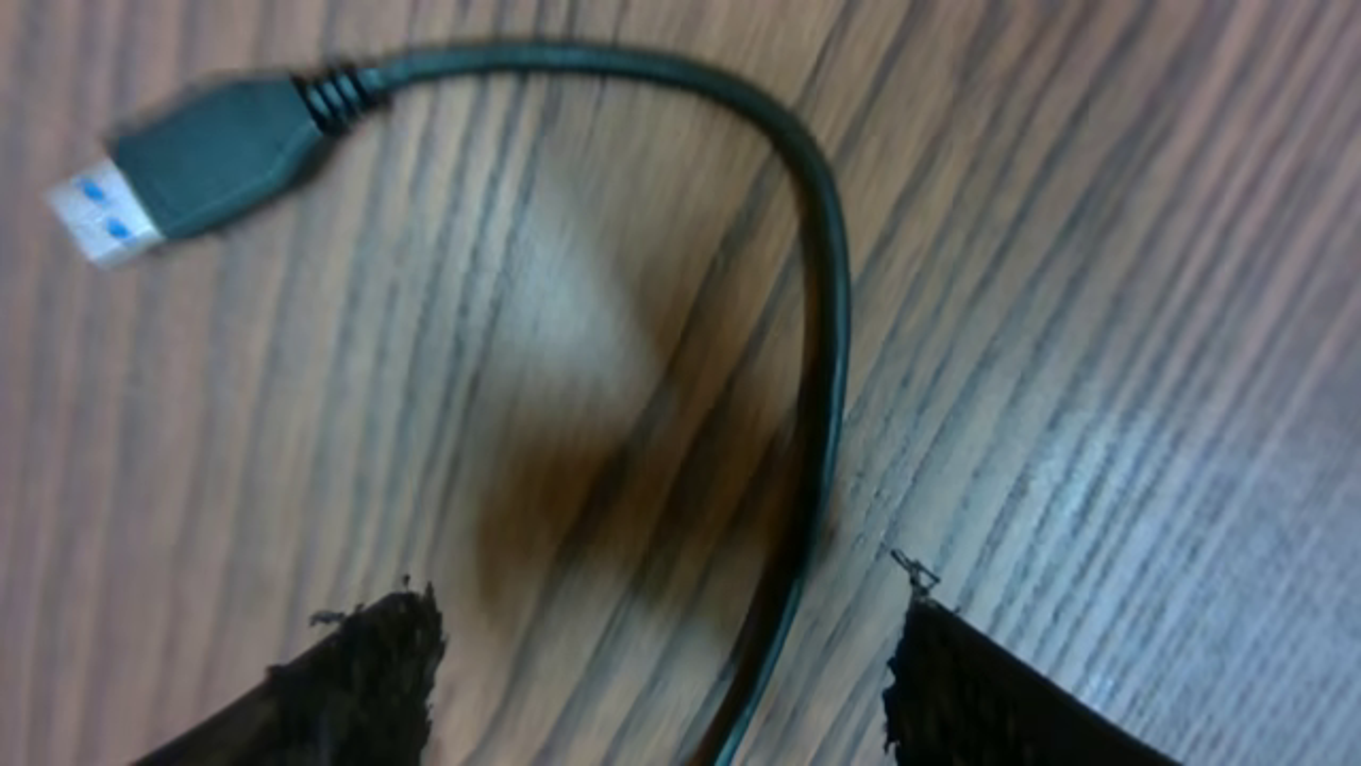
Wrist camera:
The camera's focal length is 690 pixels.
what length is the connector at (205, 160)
50mm

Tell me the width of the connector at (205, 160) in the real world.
18mm

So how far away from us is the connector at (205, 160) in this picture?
98mm

